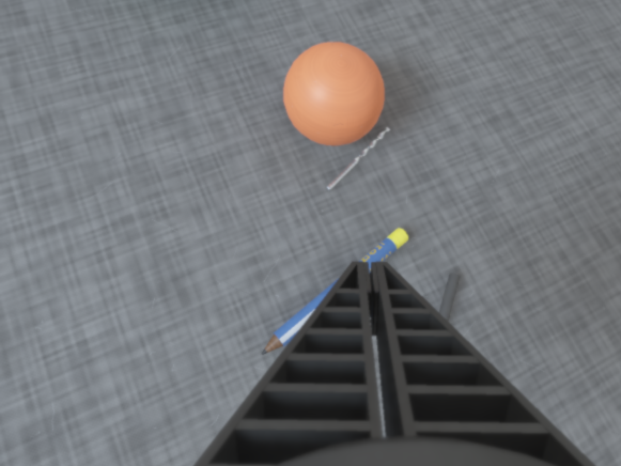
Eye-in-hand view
Q: What lateral offset separates the ball at x=334, y=93 from the gripper's fingertips?
A: Left 11mm.
Q: Determine the lateral and vertical displacement of the end effector required to align it with the pen at x=300, y=316 in the gripper's frame.
A: Left 28mm, down 74mm.
Q: Sideways distance, fingertips to the point at x=501, y=104?
A: Right 101mm.
